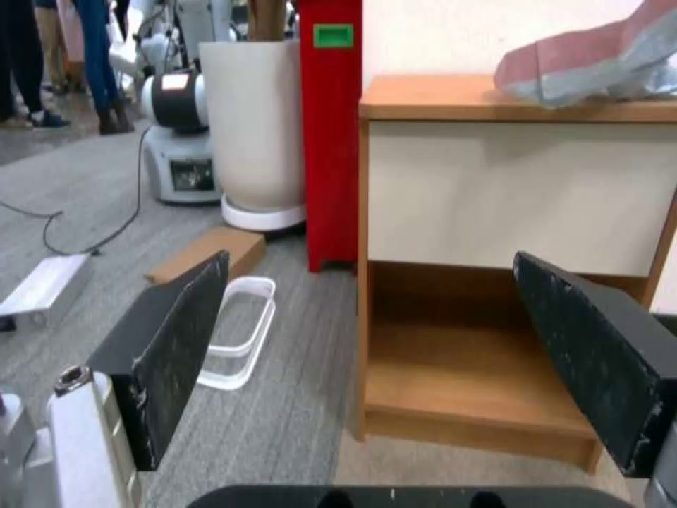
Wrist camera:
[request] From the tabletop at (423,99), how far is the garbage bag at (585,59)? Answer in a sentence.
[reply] A string stretched from the tabletop at (423,99) to the garbage bag at (585,59) would measure 6.3 inches.
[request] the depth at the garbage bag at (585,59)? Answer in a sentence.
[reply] From where the picture was taken, the garbage bag at (585,59) is about 12.3 inches away.
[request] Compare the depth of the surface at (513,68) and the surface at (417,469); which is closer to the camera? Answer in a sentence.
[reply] The surface at (513,68) and the surface at (417,469) differ in depth, and the closer of them is the surface at (513,68).
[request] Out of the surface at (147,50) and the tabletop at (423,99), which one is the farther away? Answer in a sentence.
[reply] Looking at the surface at (147,50) and the tabletop at (423,99), the one further back is the surface at (147,50).
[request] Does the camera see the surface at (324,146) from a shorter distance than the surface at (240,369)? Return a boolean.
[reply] False
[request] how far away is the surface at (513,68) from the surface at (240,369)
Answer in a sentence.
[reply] The real-world distance between the surface at (240,369) and the surface at (513,68) is approximately 25.6 inches.
